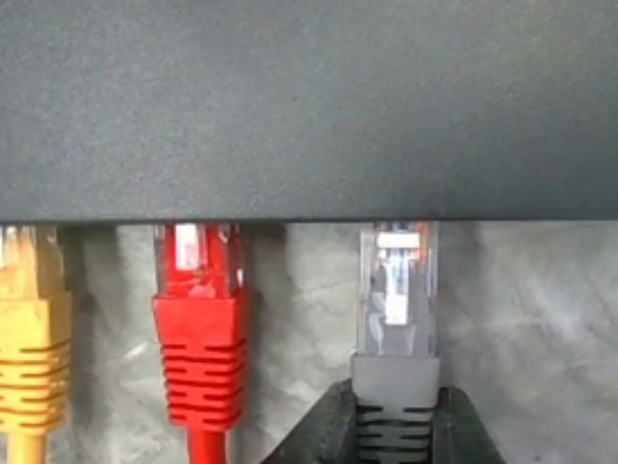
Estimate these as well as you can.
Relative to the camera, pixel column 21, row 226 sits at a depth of 139 millimeters.
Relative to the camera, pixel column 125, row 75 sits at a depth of 126 millimeters.
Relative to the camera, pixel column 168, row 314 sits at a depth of 138 millimeters.
